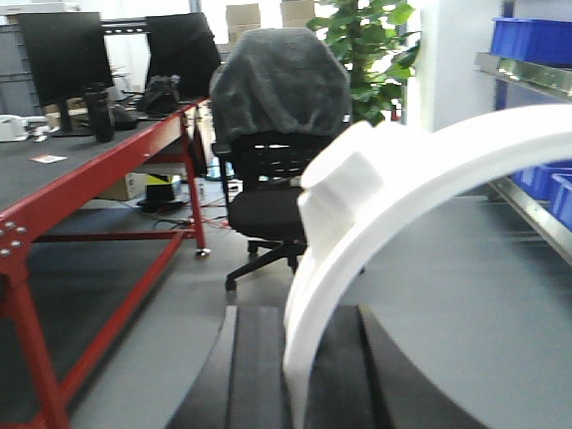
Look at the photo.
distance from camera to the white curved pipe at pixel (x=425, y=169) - 0.08 m
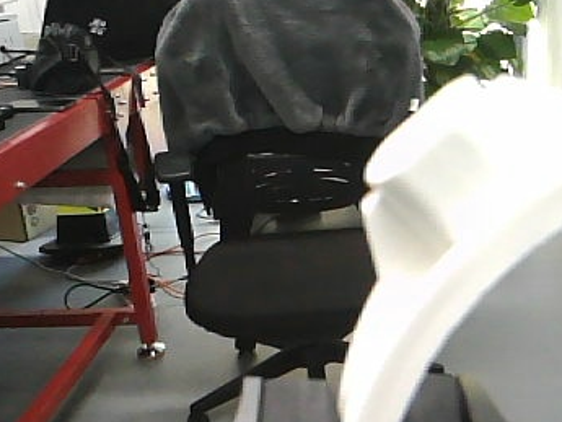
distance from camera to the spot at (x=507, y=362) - 2.06 m
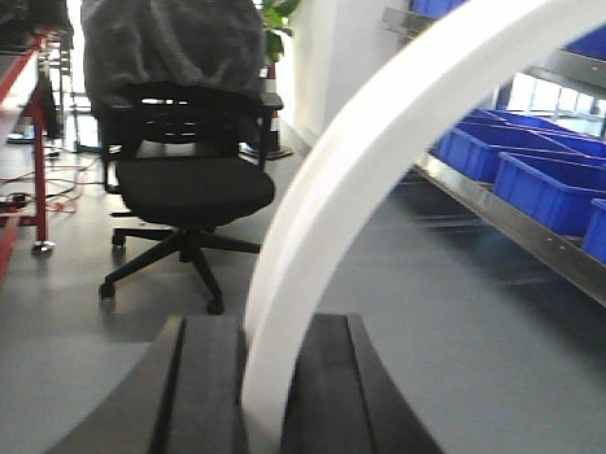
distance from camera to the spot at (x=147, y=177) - 2.03 m
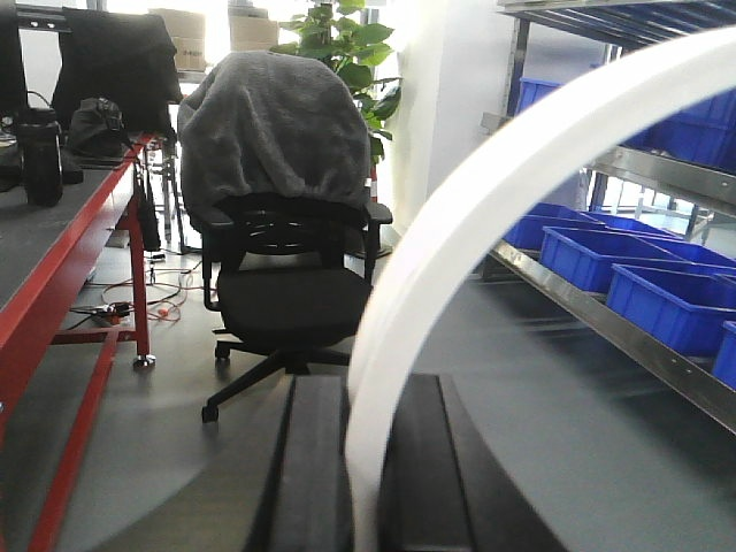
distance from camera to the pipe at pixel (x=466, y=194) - 0.08 m
